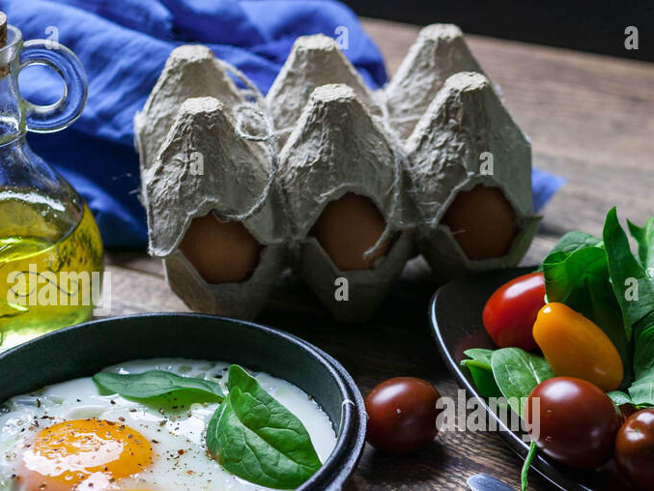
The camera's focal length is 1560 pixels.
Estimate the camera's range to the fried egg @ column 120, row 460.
The z-distance from the camera to the fried egg @ column 120, row 460 is 0.542 m.
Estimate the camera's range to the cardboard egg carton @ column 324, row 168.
The z-distance from the camera to the cardboard egg carton @ column 324, row 168 is 0.612 m.
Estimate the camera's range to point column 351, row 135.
The z-distance from the camera to point column 351, row 135 is 0.612 m.
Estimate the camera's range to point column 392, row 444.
The z-distance from the camera to point column 392, row 444 is 0.578 m.
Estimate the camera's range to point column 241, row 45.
The z-distance from the camera to point column 241, row 45 is 0.793 m.
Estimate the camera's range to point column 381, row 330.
The z-distance from the camera to point column 381, row 330 is 0.668 m.
